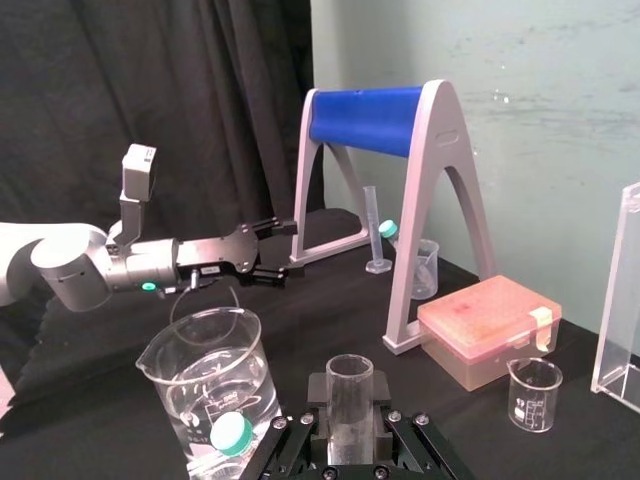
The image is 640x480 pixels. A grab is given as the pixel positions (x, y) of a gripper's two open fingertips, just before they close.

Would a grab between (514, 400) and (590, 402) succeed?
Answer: No

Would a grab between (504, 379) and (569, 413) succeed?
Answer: Yes

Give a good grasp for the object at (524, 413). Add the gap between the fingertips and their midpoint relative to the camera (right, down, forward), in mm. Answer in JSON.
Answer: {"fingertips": [[492, 390], [574, 409]], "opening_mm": 61, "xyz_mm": [176, 130, 330]}

